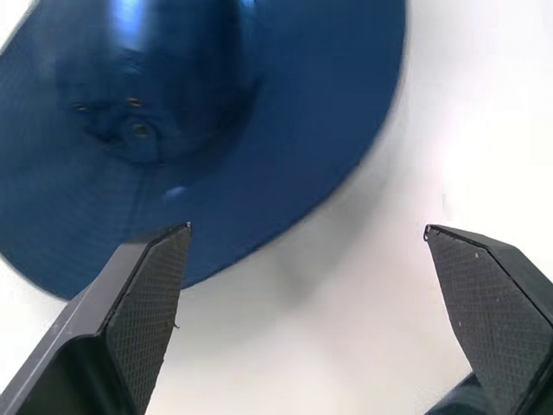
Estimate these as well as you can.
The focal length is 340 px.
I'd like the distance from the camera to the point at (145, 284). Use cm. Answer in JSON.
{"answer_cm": 7.0}
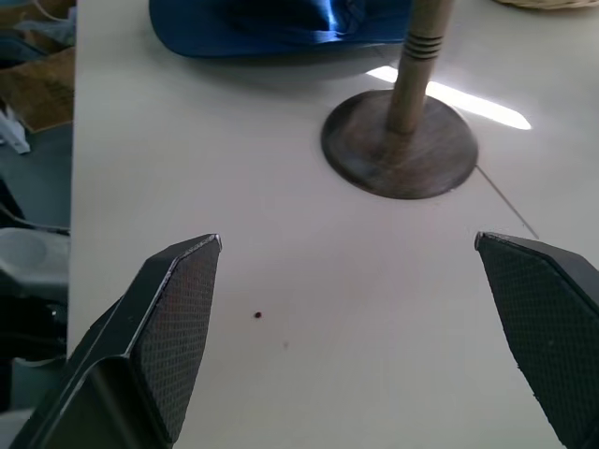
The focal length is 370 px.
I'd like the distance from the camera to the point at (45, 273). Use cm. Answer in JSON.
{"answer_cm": 51.0}
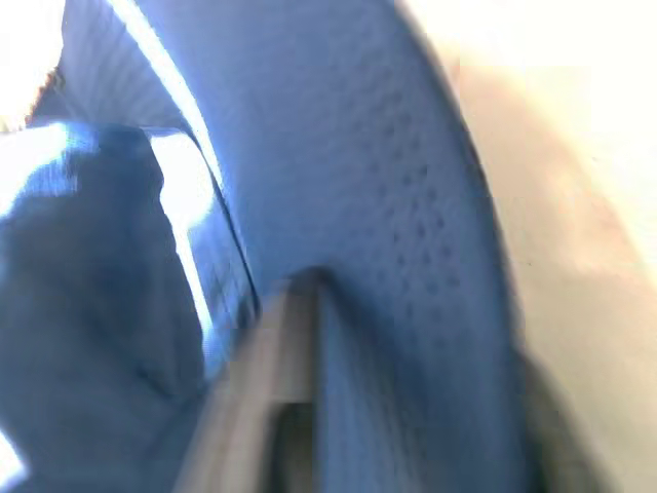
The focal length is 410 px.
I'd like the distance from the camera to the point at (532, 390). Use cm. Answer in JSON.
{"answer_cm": 6.7}
